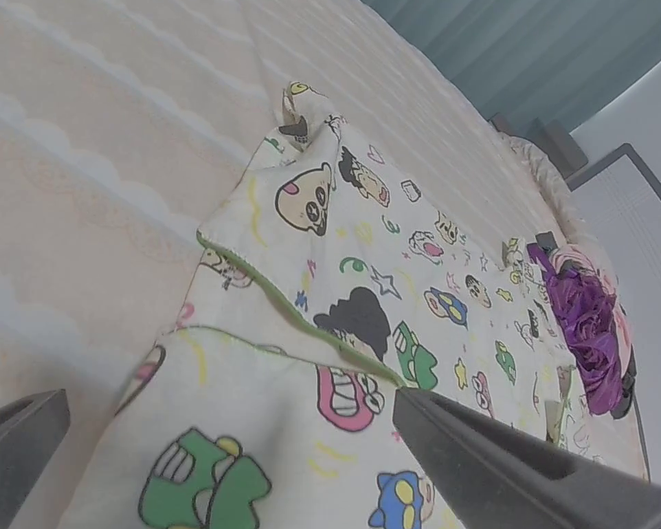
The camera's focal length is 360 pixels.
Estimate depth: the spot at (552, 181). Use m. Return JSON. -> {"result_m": 1.273}
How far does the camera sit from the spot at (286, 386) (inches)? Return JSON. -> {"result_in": 6.5}
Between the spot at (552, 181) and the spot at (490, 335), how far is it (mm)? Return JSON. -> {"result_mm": 1205}
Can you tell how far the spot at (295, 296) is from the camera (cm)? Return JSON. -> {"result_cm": 18.3}
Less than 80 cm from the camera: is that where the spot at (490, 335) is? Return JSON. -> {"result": true}
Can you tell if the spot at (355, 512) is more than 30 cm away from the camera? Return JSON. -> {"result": false}
